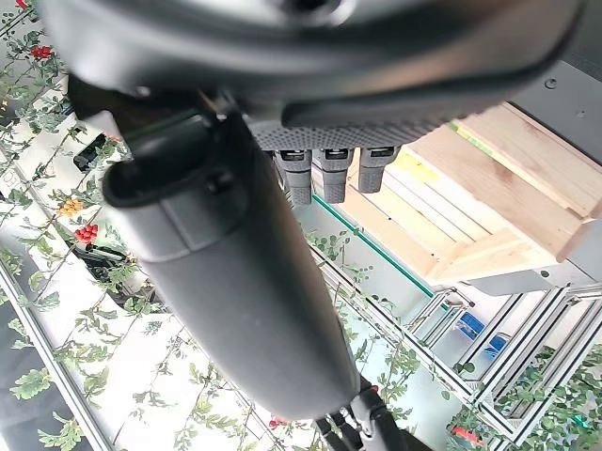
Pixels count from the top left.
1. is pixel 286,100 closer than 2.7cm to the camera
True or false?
False.
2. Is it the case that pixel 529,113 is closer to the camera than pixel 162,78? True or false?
False.
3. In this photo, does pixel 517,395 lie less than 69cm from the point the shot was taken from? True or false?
False.
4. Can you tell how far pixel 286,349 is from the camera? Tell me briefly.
About 7.3cm.
